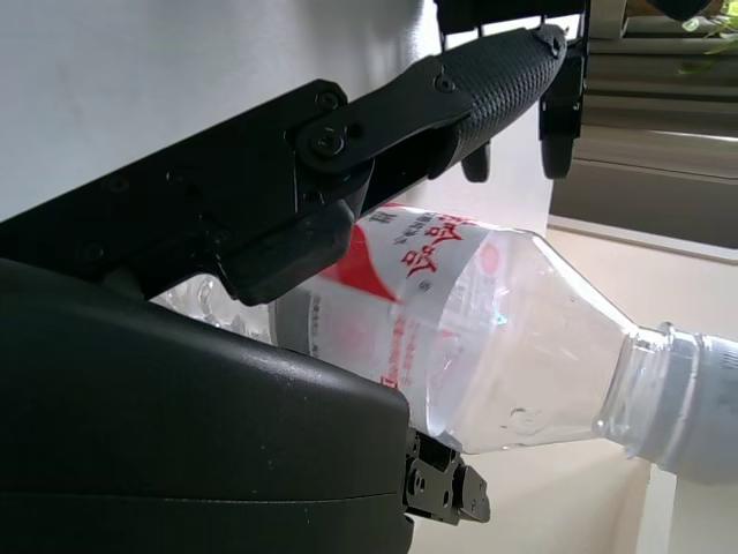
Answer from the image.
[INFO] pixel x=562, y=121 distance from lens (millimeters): 258
